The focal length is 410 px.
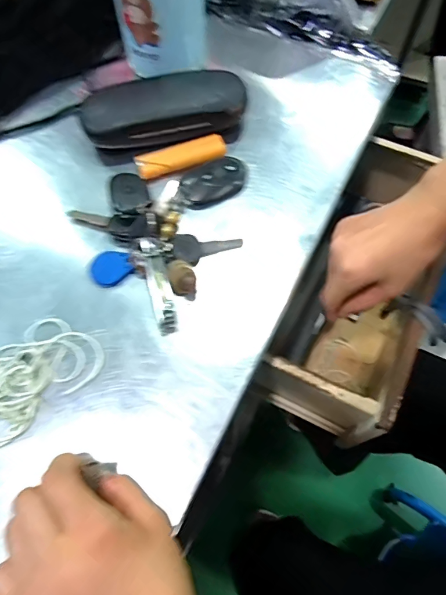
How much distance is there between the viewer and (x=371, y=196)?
570mm

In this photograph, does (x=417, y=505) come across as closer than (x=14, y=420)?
No

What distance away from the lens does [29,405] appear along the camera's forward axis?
0.284 metres

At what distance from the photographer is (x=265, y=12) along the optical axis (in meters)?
0.477

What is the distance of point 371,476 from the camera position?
3.270 feet

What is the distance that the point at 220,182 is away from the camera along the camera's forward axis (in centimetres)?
36.8

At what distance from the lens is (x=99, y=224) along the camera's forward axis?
0.351 meters

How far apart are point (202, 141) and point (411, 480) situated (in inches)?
37.71

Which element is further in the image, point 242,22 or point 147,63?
point 242,22

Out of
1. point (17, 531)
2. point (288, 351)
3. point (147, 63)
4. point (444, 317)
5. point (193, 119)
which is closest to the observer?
point (17, 531)

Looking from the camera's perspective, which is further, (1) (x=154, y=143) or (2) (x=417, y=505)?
(2) (x=417, y=505)

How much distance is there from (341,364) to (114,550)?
13.00 inches

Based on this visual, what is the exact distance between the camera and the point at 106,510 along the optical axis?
22.4cm

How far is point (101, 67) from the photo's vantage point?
1.442ft

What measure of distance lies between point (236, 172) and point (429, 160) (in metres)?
0.239

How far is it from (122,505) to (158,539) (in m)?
0.027

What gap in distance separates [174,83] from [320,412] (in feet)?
1.162

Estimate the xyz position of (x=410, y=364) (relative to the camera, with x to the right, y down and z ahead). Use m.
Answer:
(0.157, 0.056, 0.344)

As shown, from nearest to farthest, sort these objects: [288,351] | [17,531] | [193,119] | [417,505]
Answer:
[17,531] < [193,119] < [288,351] < [417,505]

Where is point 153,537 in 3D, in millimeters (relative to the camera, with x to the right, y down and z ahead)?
(-39, 135, 230)

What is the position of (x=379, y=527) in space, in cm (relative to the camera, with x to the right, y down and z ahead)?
(36.0, 52.9, 94.1)

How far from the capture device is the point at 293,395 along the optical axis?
1.396 ft

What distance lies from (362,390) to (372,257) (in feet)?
0.662
